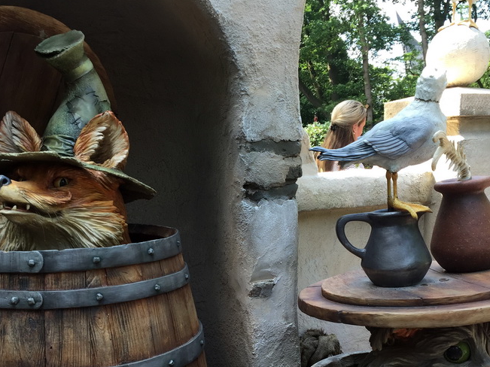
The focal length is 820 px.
Input: Tell me how far into the scene the black ceramic pitcher at x=389, y=247 sits, measured from the camera. In m, please.
Output: ~1.99 meters.
Input: I need to know: is the seagull statue at x=400, y=138 over 1 meter from the camera? (Y/N)
Output: Y.
Input: How far does the green floppy hat at x=68, y=122 lie from the point of view of this shot in m?
Output: ~2.24 meters.
Input: Can you tell me which is farther away, the spot at x=171, y=137 or the spot at x=46, y=363?
Output: The spot at x=171, y=137.
Input: What distance is there between the round wooden barrel lid at x=434, y=298 and the black ceramic pitcher at x=389, y=247 in m?
Output: ~0.20 meters.
Input: From the green floppy hat at x=68, y=122, how far is the seagull statue at x=400, y=138 in m?
Output: ~0.90 meters.
Input: For this image, is the camera closer to the spot at x=116, y=28 or not, when compared with the spot at x=414, y=119? (Y/N)
Output: N.
